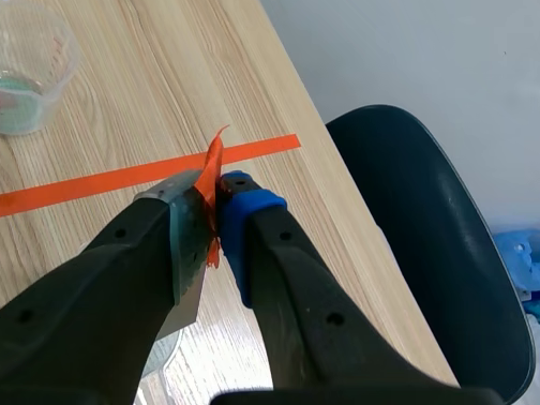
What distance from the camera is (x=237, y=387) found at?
40.1cm

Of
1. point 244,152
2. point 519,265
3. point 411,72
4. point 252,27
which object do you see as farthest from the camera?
point 519,265

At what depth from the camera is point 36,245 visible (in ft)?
1.14

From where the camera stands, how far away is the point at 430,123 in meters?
1.28

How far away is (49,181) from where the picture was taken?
371 millimetres

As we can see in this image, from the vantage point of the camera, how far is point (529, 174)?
56.67 inches

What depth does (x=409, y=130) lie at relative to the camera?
0.60 meters

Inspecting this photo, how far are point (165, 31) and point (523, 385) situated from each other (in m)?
0.64

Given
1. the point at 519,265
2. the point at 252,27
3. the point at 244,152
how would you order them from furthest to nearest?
the point at 519,265
the point at 252,27
the point at 244,152

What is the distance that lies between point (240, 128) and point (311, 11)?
0.62 m

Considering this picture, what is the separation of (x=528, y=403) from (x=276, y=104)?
1.64 meters

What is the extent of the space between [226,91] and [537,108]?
1036 mm

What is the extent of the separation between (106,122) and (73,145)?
4.4 cm

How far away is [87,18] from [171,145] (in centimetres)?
17.6

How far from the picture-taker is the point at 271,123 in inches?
21.66

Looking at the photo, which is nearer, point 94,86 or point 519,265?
point 94,86

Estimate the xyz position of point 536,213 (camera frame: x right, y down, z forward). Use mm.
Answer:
(1035, 42, 1653)

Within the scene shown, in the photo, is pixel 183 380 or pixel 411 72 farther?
pixel 411 72

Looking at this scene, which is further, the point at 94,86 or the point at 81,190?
the point at 94,86

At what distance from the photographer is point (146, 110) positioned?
45.4 cm

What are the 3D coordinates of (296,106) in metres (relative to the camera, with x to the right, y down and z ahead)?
(0.037, -0.136, 0.589)

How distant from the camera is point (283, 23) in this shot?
1.03 meters

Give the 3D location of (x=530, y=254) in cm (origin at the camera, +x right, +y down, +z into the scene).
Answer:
(119.4, 23.6, 195.7)
